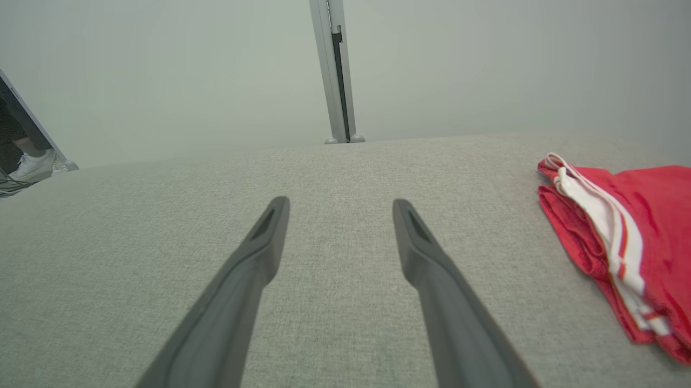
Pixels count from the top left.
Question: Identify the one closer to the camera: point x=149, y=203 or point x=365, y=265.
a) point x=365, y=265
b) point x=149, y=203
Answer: a)

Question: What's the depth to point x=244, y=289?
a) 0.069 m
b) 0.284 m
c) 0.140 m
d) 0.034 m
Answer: a)

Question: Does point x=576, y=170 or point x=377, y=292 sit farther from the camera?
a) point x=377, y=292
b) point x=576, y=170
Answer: b)

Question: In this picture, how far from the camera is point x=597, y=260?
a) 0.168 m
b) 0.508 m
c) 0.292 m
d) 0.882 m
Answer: a)

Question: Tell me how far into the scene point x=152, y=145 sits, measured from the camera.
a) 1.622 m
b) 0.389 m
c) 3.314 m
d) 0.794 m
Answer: d)

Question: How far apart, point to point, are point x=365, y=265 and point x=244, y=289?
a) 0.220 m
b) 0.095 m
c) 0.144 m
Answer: c)

